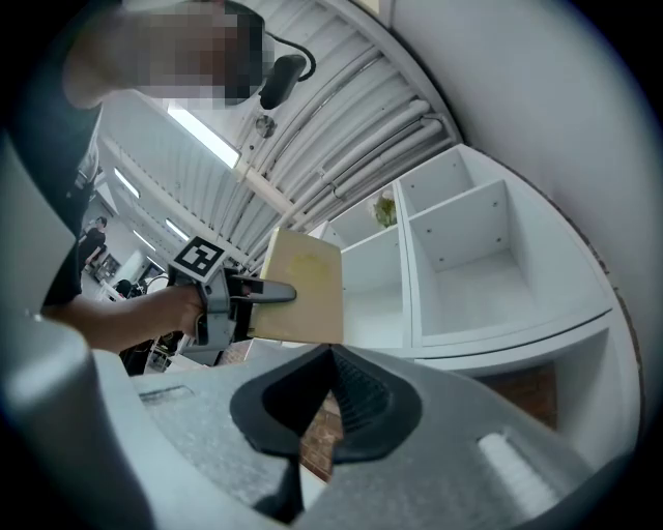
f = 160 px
Is the book located at (x=303, y=289) nearer to the point the photo was taken from than pixel (x=459, y=265)? Return a boolean.
True
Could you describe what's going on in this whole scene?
A person in dark clothing is using a hand-held gripper with a black-and-white square marker on it to hold a flat, pale yellow item. White shelving stands to the right, and long lights and pipes run along the white ceiling. Another person is visible in the background on the left.
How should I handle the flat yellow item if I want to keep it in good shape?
Grip it gently but securely by its edge so it doesn't bend or slip.
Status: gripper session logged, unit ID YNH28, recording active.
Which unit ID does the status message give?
The status message gives the unit ID as YNH28.
What distance is there between pixel (x=442, y=141) and the book located at (x=303, y=289)?
I'd say 1.376 m.
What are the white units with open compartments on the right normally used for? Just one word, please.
Storage
